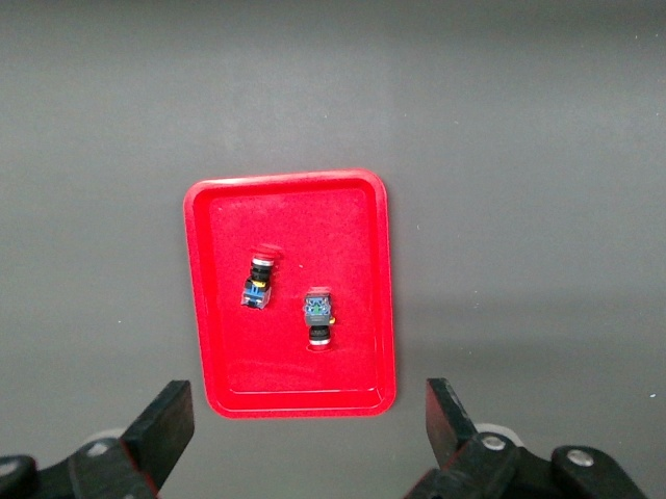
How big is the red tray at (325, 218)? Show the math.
True span ~ 33.4 cm
Edges: (283, 175), (298, 416)
Span in the image = sqrt((298 - 283)**2 + (416 - 175)**2) = 241 px
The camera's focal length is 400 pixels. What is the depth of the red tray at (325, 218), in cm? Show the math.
Depth = focal length * true span / span in the image = 400 * 33.4 / 241 = 55.4 cm
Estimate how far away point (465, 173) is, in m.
0.523
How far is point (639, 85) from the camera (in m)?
0.494
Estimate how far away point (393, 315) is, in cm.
55.8
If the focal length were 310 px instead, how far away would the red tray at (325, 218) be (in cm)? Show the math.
Depth = focal length * true span / span in the image = 310 * 33.4 / 241 = 43.0 cm
